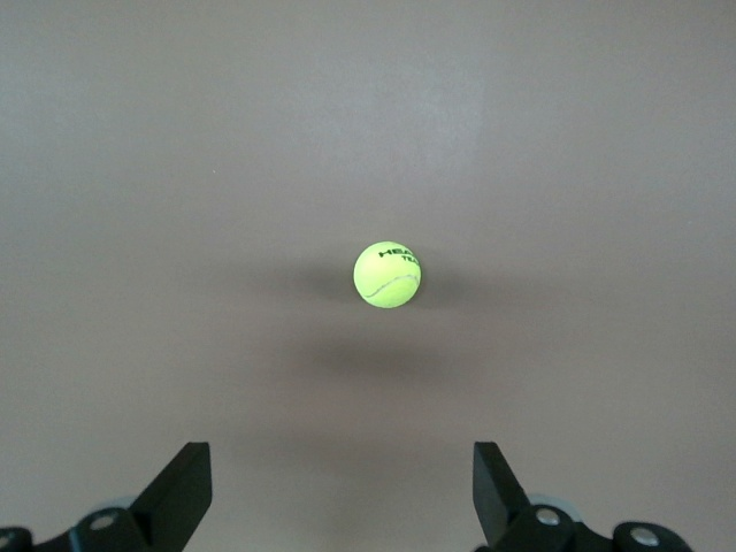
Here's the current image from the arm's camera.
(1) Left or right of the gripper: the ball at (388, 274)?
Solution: Right, no doubt.
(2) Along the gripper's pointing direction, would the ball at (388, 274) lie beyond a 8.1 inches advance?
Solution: yes
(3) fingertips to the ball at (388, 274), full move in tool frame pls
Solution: It's 1.0 inches to the right, 1.8 inches up and 10.2 inches forward in the gripper's frame.
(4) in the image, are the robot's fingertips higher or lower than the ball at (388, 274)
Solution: The robot's fingertips are lower in the image.
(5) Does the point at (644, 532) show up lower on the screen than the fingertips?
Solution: Yes.
